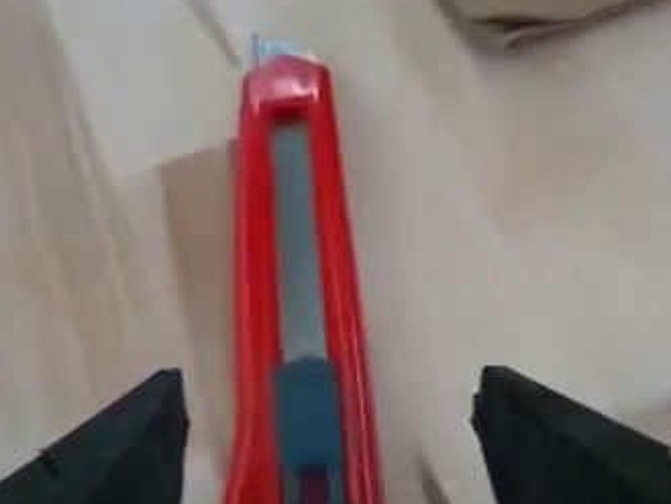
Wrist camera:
Operator: What's the camera depth reading for pixel column 451, row 235 in inches?
Robot: 6.6
Operator: For this image, determine the depth of pixel column 257, row 449. [inches]
Robot: 5.2
Operator: Give me the direct distance from pixel column 204, row 160 to pixel column 451, row 235. [inches]
Robot: 2.6
Operator: Could you check which is nearer to the camera, pixel column 78, row 101 or pixel column 1, row 351?
Robot: pixel column 1, row 351
Operator: Give the 3D distance separating pixel column 78, row 101 and pixel column 390, row 274. [inches]
Robot: 3.9
Operator: Estimate depth: pixel column 390, row 274. [inches]
Robot: 6.4
